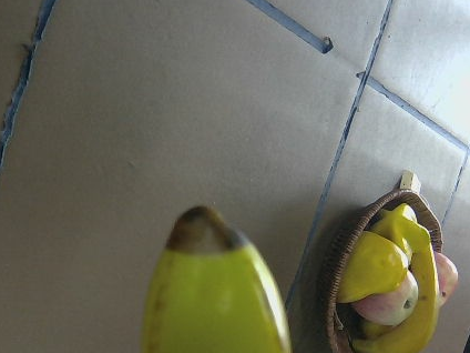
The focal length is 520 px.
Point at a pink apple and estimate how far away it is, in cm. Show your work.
Position in the image: (384, 309)
Edges: (365, 318), (417, 290)
Span in pixels = sqrt((417 - 365)^2 + (318 - 290)^2) = 59 px
Physical span: about 7.1 cm
Depth = focal length * physical span / span in pixels = 520 * 7.1 / 59 = 62.6 cm
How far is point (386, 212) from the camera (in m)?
0.632
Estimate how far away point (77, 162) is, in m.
0.365
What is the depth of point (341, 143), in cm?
59.5
